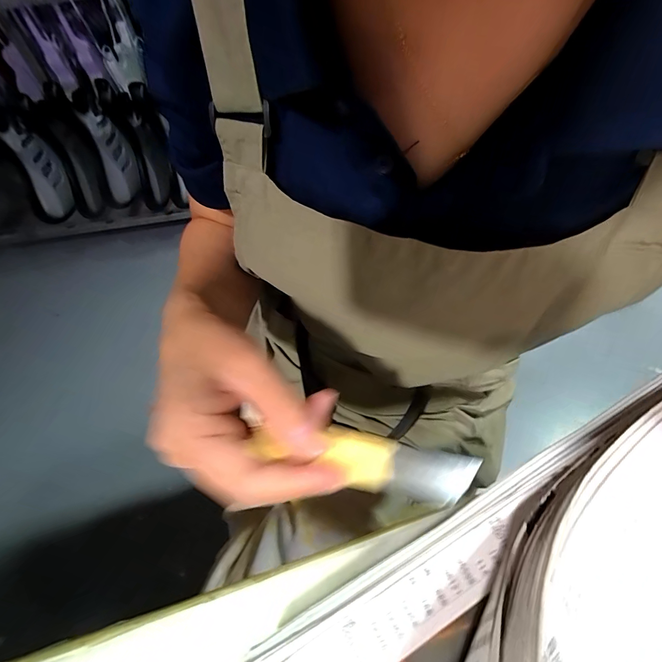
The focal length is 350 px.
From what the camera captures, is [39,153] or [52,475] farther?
[52,475]

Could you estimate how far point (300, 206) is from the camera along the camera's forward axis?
190 mm

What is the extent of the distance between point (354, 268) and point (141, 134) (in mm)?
1330

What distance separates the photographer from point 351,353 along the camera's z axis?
33.3 cm

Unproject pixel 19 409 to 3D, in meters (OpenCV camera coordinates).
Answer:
(-1.115, 0.281, 1.261)

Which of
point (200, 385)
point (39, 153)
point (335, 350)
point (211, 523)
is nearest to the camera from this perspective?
point (200, 385)

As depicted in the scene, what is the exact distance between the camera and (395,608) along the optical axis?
14.5 cm

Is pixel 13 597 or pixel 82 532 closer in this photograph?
pixel 13 597

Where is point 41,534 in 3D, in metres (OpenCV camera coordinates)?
(-1.137, 0.801, 1.385)

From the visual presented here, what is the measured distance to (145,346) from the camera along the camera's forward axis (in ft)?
5.59

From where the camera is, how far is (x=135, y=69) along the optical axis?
1.35 metres

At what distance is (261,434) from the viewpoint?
0.17m

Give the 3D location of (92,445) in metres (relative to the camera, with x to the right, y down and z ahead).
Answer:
(-1.058, 0.508, 1.566)

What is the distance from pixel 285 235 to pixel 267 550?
0.28m

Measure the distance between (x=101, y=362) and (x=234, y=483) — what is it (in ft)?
5.37

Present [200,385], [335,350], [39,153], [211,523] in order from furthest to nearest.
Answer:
[39,153] → [211,523] → [335,350] → [200,385]

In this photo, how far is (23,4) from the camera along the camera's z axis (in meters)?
1.30

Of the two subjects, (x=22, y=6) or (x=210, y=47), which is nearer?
(x=210, y=47)

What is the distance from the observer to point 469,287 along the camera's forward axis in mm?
172

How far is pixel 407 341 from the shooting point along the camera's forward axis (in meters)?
0.23

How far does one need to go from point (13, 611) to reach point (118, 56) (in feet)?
6.68

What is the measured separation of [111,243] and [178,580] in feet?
4.24

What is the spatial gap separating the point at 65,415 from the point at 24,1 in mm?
1552
